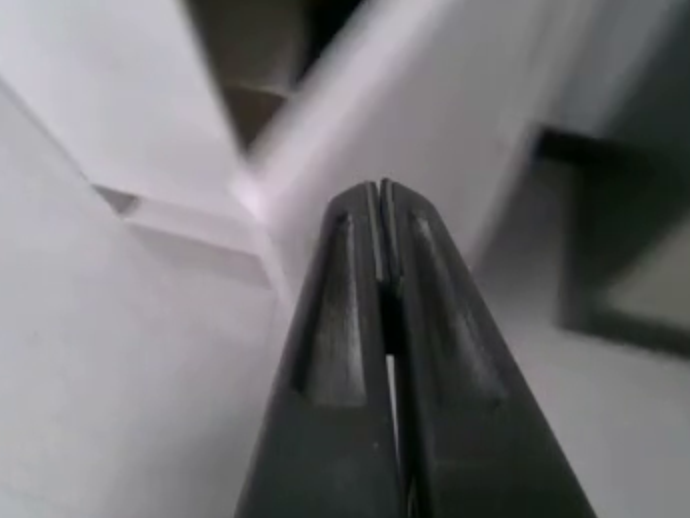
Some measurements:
What depth does the camera see the spot at pixel 195,241 at? Report lengths in cm. A rough figure will do. Use a full sentence.
Answer: In camera coordinates, the spot at pixel 195,241 has a depth of 107cm.
Along the viewing direction, how far away is the spot at pixel 103,447? Report lengths in cm. A rough figure will do. Tell me briefly.
Answer: The spot at pixel 103,447 is at a depth of 102cm.
Along the viewing direction, how far away is the spot at pixel 13,461? Report lengths in cm. A rough figure will do. Use a full sentence.
Answer: From the viewpoint of this photo, the spot at pixel 13,461 is 103cm away.
Estimate the real-world distance between the spot at pixel 31,473 and the spot at pixel 195,241. Report lengths in cm. A rough figure will do. Use a full sentence.
Answer: A straight line from the spot at pixel 31,473 to the spot at pixel 195,241 would be 44cm long.
Kindly provide the distance between the spot at pixel 103,447 and the spot at pixel 177,431. Report lengths in cm. A rough figure will do. Use a full sentence.
Answer: Between the spot at pixel 103,447 and the spot at pixel 177,431, the distance is 12cm.
